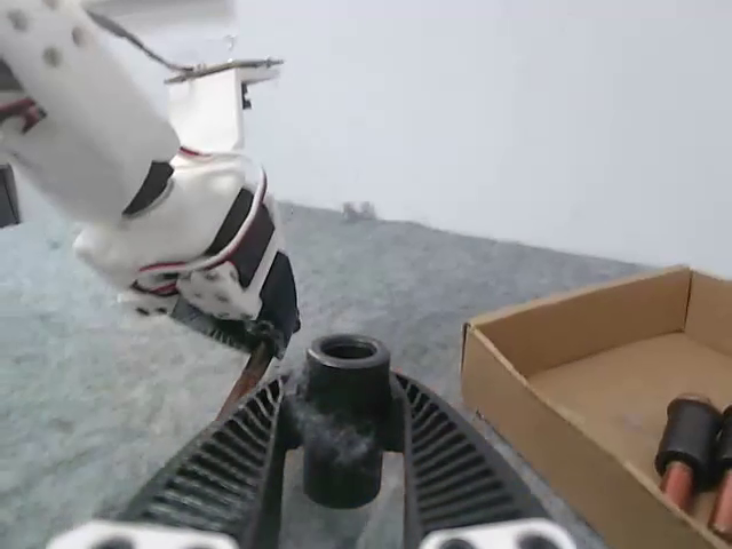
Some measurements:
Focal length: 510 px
* **closer to camera (the spot at (604, 63) vs the sleeve at (344, 418)):** The sleeve at (344, 418)
* **farther object (the spot at (395, 146) | the spot at (601, 469)):** The spot at (395, 146)
* **measured depth of the spot at (255, 252):** 7 in
* **camera-to-spot at (232, 199) distance:** 7 in
